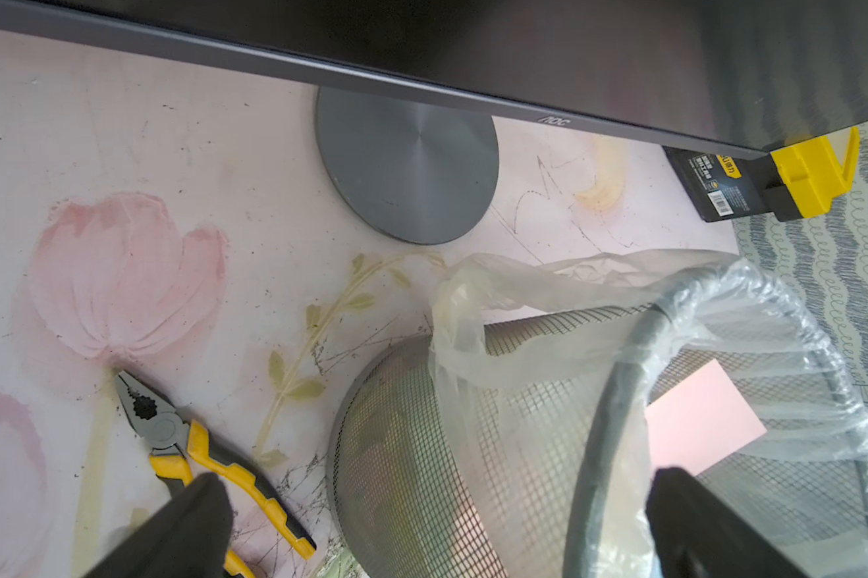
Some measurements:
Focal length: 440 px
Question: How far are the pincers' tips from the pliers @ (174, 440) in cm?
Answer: The pliers @ (174, 440) are 25.8 centimeters away.

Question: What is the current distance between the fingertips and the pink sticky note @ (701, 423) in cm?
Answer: The pink sticky note @ (701, 423) is 22.3 centimeters away.

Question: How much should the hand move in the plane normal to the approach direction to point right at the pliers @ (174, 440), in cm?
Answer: The alignment correction needed for the pliers @ (174, 440) in gripper coordinates is 16.8 centimeters left and 14.1 centimeters down.

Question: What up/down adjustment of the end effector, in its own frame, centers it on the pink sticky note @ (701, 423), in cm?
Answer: The TCP, moving up or down in the tool frame to center on the pink sticky note @ (701, 423), needs to go 11.2 centimeters down.

